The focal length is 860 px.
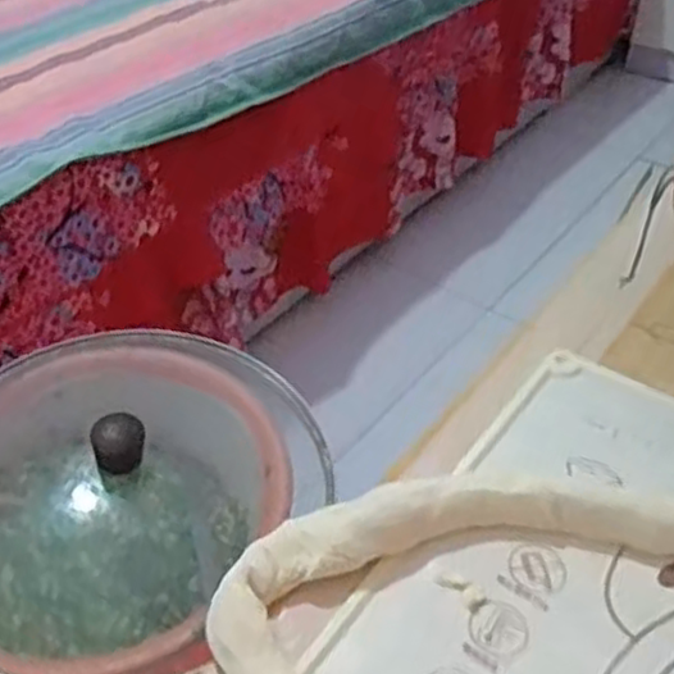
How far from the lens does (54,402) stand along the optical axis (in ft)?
2.489

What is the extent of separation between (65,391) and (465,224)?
983 millimetres

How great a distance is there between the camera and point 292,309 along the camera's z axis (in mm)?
1427

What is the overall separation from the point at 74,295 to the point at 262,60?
1.275 ft

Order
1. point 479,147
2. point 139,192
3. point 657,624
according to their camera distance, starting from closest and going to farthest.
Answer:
point 657,624 → point 139,192 → point 479,147

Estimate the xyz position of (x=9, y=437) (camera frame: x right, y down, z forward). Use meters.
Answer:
(-0.283, 0.086, 0.734)

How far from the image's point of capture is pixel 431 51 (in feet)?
4.521

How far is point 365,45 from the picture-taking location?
1234mm

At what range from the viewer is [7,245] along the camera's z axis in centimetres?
89.0

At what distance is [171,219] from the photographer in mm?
1062

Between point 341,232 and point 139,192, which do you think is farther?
point 341,232

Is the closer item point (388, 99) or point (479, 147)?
point (388, 99)

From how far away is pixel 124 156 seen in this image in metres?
0.962

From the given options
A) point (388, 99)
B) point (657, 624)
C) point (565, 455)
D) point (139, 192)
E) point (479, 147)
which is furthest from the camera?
point (479, 147)

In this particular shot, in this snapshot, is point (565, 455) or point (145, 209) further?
point (145, 209)

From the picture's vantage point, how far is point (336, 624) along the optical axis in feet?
1.503

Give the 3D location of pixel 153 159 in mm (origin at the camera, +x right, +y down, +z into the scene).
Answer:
(-220, -212, 998)

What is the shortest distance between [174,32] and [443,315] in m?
0.594

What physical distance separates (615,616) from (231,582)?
19.7cm

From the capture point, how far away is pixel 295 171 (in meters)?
1.213

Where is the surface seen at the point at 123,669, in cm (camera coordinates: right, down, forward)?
(-14.1, 21.7, 57.8)

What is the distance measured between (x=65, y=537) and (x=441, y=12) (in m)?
1.017

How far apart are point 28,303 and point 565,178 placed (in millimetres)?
1099
